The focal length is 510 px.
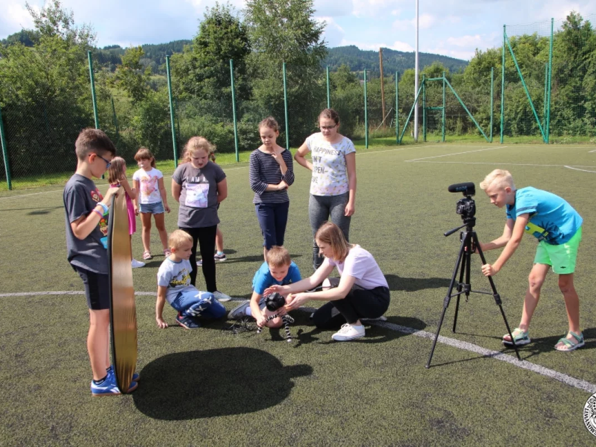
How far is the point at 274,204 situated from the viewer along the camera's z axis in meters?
5.62

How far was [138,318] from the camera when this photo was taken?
16.0 ft

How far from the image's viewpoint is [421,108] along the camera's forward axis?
3471 cm

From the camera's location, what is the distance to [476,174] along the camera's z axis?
15.4 m

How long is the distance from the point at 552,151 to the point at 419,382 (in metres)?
22.4

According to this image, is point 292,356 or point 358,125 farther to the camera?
point 358,125

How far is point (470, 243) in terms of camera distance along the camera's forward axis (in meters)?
3.72

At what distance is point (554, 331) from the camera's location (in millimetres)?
4287

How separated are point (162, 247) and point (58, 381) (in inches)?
156

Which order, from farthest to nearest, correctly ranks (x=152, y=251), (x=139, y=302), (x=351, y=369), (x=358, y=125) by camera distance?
(x=358, y=125)
(x=152, y=251)
(x=139, y=302)
(x=351, y=369)

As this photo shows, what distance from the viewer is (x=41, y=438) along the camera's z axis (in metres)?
3.06

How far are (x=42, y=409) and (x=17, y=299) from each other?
254 cm

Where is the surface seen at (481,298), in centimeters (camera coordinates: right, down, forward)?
(185, 75, 514)

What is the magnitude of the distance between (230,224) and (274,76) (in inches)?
842

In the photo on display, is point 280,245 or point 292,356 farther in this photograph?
point 280,245

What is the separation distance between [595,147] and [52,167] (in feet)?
77.3

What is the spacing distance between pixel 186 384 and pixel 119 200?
1.39 meters

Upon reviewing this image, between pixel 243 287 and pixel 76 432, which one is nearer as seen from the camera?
pixel 76 432

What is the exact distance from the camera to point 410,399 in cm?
332

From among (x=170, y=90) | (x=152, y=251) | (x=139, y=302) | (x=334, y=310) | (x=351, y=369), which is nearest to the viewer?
(x=351, y=369)

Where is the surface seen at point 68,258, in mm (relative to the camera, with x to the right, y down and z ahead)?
(-1470, 223, 3290)

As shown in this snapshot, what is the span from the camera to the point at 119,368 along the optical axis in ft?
10.2

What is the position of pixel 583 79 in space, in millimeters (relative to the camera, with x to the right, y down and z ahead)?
(15551, -7821, 27700)
